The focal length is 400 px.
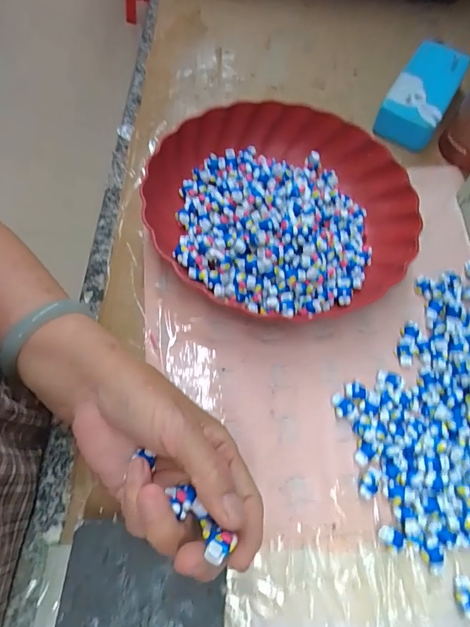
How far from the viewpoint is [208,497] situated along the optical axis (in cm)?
19.7

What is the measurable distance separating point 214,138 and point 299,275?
183mm

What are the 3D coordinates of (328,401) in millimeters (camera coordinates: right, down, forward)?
(76, 71, 323)

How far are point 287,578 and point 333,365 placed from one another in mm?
158

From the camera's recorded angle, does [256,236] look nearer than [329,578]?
No

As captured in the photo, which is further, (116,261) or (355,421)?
(116,261)

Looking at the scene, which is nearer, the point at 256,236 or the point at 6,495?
the point at 6,495

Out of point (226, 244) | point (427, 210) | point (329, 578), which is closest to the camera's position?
point (329, 578)

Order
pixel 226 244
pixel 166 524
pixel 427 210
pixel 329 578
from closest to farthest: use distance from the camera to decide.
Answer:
pixel 166 524, pixel 329 578, pixel 226 244, pixel 427 210

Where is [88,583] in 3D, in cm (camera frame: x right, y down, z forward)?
(-8.9, 16.4, 24.3)

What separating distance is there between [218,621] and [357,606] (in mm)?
93

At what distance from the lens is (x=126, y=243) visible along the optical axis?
382 millimetres

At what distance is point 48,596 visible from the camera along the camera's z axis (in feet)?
0.83

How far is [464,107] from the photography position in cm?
44.2

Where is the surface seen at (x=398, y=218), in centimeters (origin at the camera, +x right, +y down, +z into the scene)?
(15.5, -9.0, 37.9)

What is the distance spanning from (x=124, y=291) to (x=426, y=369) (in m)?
0.27

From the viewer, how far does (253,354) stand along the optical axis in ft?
1.10

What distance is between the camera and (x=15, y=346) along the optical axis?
0.27 m

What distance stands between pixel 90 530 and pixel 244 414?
13.0 centimetres

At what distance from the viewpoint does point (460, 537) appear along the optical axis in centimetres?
27.7

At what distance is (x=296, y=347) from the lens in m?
0.34

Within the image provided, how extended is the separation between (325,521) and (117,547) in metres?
0.14

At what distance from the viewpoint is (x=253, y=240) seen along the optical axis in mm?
330
